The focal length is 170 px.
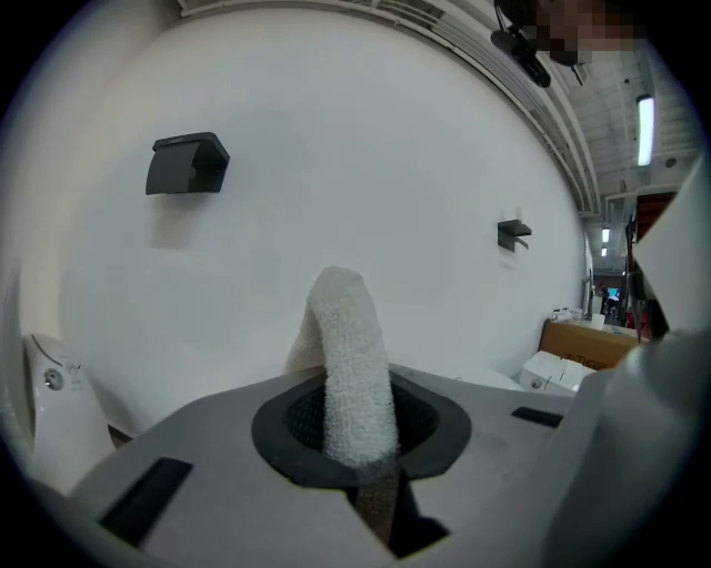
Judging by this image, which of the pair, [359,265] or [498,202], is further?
[498,202]

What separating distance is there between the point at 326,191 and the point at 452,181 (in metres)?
0.49

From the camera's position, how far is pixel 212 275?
0.35 m

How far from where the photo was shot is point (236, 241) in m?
0.37

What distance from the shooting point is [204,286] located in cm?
35.0

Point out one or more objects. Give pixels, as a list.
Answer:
- cloth (354, 362)

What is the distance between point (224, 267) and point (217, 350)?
0.740 feet

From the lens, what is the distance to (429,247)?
50.8 centimetres

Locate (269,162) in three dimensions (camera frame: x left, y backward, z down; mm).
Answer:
(232, -372, -329)

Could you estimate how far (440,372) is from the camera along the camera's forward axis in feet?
1.78

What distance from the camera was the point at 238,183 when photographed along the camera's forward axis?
355 mm

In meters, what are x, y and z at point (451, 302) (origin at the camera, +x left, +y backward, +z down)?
(-0.345, -0.541, 0.072)

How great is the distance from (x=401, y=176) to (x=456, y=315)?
1.696 ft

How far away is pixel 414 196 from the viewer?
1.606 feet

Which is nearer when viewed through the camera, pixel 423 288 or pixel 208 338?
pixel 208 338

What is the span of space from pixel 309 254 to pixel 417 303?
35.2 centimetres

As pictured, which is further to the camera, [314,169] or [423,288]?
[423,288]

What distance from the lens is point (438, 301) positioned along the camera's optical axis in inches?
20.66
